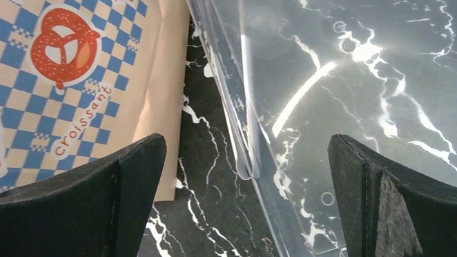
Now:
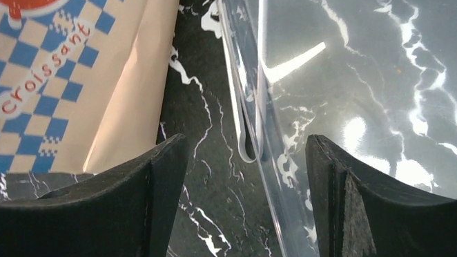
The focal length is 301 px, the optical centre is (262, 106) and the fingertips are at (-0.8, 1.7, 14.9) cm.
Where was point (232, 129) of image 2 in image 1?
[233, 155]
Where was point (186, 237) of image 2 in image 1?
[205, 255]
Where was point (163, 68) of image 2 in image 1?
[176, 112]
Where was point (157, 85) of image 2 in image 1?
[170, 126]
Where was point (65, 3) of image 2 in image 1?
[92, 73]
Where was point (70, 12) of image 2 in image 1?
[95, 78]
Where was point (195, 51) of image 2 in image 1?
[201, 95]
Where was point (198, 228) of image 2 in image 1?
[215, 245]
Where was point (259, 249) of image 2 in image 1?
out of view
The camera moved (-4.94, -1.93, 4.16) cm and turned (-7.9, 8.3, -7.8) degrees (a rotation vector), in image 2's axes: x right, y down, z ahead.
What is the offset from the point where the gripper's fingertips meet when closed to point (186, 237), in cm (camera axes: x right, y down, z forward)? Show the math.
Same point in image 1: (205, 255)
Lens distortion: small
Corrected for the turn = (205, 255) rotated by (7.9, -8.3, 7.8) degrees = (146, 200)
Shift in x = 146 - 186 = -40 px
Pixels from centre = 146 - 262 = -116 px
Depth = (focal length · move right - pixels from centre · move ahead) / shift = (301 · (-4.94) - (-116) · 4.16) / (-40) = (-1486.94 - (-482.56)) / (-40) = -1004.38 / (-40) = 25.1 cm
Right of the camera ≈ -6.5 cm
Down from the camera ≈ 11.1 cm
From the fingertips = (right, down, depth) - fingertips = (-6.5, 11.1, 25.1) - (-0.8, 1.7, 14.9) = (-5.7, 9.4, 10.2) cm
Between the fingers? no
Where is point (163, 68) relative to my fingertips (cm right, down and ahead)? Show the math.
Same point in image 1: (176, 112)
Lens distortion: small
Corrected for the turn = (176, 112) rotated by (7.9, -8.3, 7.8) degrees = (128, 54)
Shift in x = 128 - 163 = -35 px
Pixels from centre = 128 - 262 = -134 px
Depth = (focal length · move right - pixels from centre · move ahead) / shift = (301 · (-4.94) - (-134) · 4.16) / (-35) = (-1486.94 - (-557.44)) / (-35) = -929.5 / (-35) = 26.6 cm
Right of the camera = (x - centre x) · depth / focal length = (163 - 262) · 26.6 / 301 = -8.7 cm
Down from the camera = (y - centre y) · depth / focal length = (68 - 106) · 26.6 / 301 = -3.4 cm
From the fingertips = (right, down, depth) - fingertips = (-8.7, -3.4, 26.6) - (-0.8, 1.7, 14.9) = (-7.9, -5.1, 11.7) cm
Between the fingers? no
